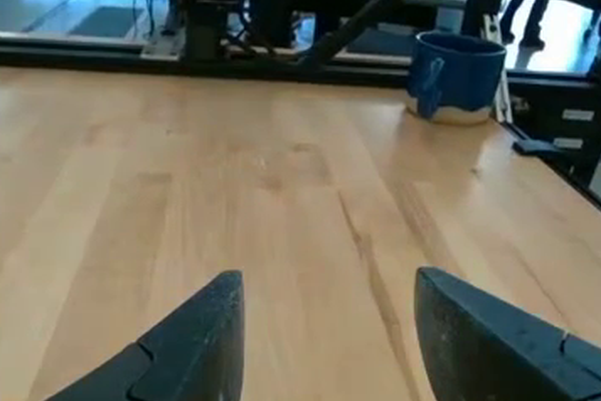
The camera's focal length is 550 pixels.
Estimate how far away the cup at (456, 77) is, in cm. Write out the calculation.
Real size ≈ 9.9 cm
Edge pixels: (409, 70), (497, 84)
Size in the image = √((497 - 409)² + (84 - 70)²) = 89 px
Depth = focal length · real size / size in the image = 550 · 9.9 / 89 = 61.2 cm
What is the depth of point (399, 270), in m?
0.366
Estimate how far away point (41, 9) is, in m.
3.566
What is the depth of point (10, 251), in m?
0.352
